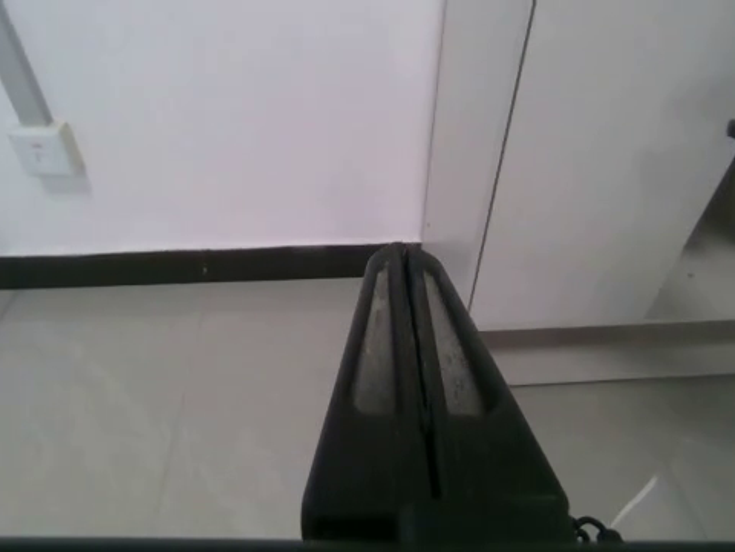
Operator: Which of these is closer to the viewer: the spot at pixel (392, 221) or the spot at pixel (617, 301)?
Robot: The spot at pixel (617, 301)
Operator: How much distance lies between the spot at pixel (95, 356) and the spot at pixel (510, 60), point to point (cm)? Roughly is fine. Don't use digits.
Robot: Sixty centimetres
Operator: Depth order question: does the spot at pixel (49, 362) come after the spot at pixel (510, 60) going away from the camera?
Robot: Yep
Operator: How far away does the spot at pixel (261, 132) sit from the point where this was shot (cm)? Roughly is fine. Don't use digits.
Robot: Sixty-two centimetres
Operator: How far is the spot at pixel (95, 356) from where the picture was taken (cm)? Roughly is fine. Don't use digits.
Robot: Sixty-five centimetres
